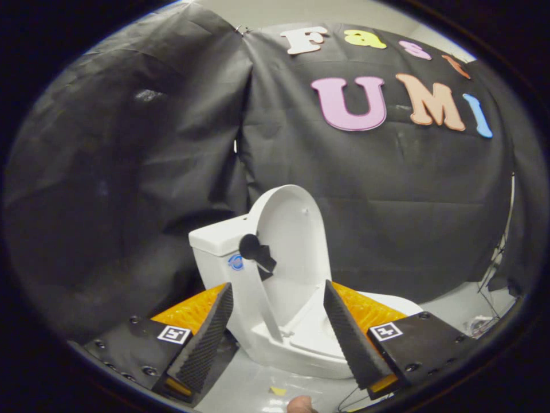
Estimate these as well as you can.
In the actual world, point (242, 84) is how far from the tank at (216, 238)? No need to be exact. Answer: 29 inches.
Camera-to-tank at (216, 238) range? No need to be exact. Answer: 13 inches.
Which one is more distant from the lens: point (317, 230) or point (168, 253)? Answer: Point (317, 230).
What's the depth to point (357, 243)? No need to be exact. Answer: 28 inches.
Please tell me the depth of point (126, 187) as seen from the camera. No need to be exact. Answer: 13 inches.
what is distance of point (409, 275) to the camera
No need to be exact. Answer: 25 inches.
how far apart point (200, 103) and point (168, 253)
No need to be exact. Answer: 22 inches.
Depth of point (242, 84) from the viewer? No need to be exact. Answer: 25 inches.
